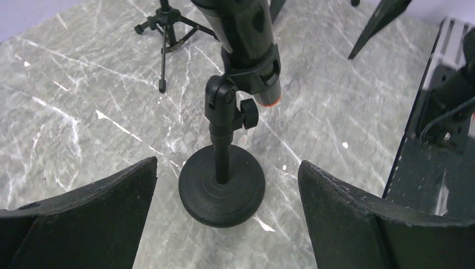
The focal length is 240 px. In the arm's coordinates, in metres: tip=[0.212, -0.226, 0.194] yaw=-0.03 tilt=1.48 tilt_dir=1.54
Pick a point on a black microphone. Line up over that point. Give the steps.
Black microphone: at (238, 18)
Where the gripper would land: (227, 232)
Gap right in the image: about 0.004 m
Gap up in the image: about 0.059 m
Image right, in the arm's axes = (cos(yaw), sin(yaw)) = (cos(-0.03), sin(-0.03)) = (1.000, -0.030)
Image up, in the arm's axes = (-sin(yaw), cos(yaw)) = (0.030, 1.000)
Move = gap right * image right + gap up * image up = 0.004 * (1.000, -0.030) + 0.059 * (0.030, 1.000) = (0.006, 0.059) m
New position = tip + move = (0.212, -0.226) + (0.006, 0.059) = (0.218, -0.167) m
Length of the move = sqrt(0.006^2 + 0.059^2) = 0.059 m
Lined up to begin with (within 0.02 m)? 0.059 >= 0.02, so no
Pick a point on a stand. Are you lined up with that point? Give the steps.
Stand: at (168, 16)
Where the gripper would land: (227, 232)
Gap right in the image: about -0.105 m
Gap up in the image: about 0.306 m
Image right, in the arm's axes = (cos(yaw), sin(yaw)) = (cos(-0.03), sin(-0.03)) = (1.000, -0.030)
Image up, in the arm's axes = (-sin(yaw), cos(yaw)) = (0.030, 1.000)
Move = gap right * image right + gap up * image up = -0.105 * (1.000, -0.030) + 0.306 * (0.030, 1.000) = (-0.096, 0.309) m
New position = tip + move = (0.212, -0.226) + (-0.096, 0.309) = (0.116, 0.083) m
Length of the move = sqrt((-0.096)^2 + 0.309^2) = 0.324 m
Lined up (within 0.02 m)? 0.324 >= 0.02, so no
